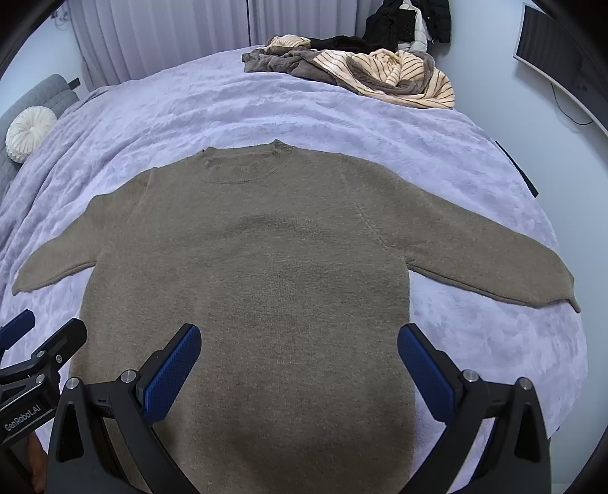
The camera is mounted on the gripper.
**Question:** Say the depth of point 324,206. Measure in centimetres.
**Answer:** about 28.3 centimetres

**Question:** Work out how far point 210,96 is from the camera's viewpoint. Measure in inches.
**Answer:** about 19.7 inches

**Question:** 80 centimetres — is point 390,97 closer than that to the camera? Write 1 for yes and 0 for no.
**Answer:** 1

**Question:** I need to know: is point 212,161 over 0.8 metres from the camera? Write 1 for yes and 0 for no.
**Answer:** 0

